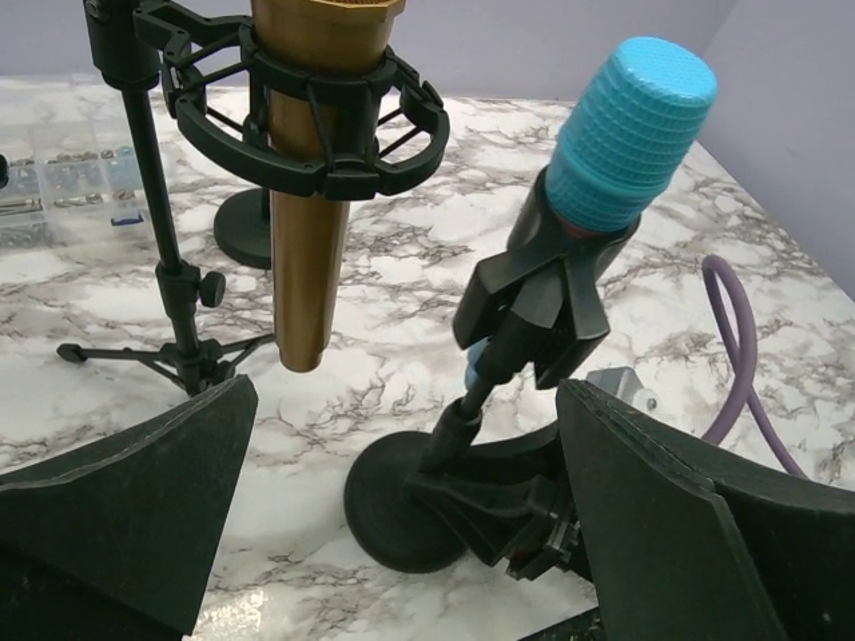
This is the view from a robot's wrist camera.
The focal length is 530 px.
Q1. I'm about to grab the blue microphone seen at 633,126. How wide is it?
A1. 1.6 inches.

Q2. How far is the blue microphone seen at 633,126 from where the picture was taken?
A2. 6.5 inches.

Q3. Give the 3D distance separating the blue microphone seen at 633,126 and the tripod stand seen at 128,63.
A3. 7.4 inches.

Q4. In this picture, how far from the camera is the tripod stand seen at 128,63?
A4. 7.9 inches.

